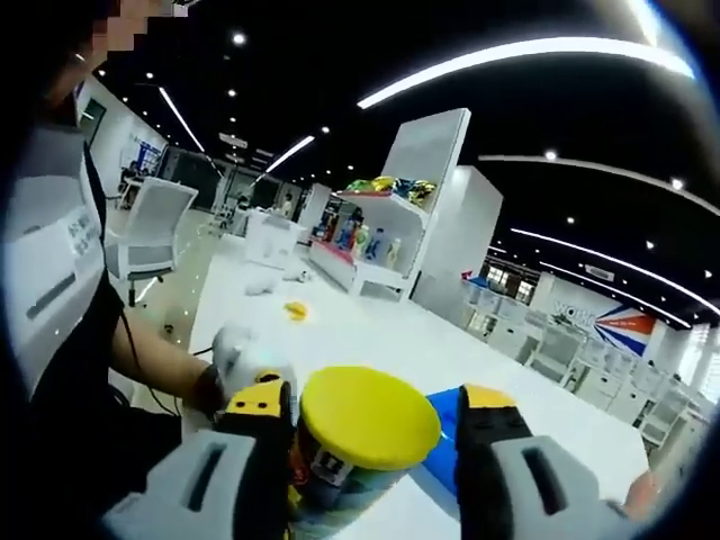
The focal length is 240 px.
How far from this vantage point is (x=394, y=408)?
9.0 cm

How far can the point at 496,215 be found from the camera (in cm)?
346.4

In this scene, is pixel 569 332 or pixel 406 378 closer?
pixel 406 378

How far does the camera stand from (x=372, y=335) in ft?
2.419

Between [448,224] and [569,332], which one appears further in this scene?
[448,224]

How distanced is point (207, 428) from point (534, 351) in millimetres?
2547

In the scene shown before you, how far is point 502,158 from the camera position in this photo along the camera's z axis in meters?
2.601

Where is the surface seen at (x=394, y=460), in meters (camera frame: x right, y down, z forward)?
(0.008, 0.067, 0.063)

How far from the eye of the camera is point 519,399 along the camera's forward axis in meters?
0.544

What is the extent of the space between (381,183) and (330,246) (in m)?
0.481

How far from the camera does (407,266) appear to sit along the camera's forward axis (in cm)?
134.1

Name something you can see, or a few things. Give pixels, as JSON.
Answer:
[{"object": "chair", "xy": [146, 237]}]

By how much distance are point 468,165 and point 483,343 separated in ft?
8.949

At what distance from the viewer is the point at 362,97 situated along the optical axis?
221.3 centimetres

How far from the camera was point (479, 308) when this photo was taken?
2.563 metres

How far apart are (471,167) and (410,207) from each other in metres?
2.322

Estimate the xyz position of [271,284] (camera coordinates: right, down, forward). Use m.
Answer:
(-0.364, 0.048, 0.807)
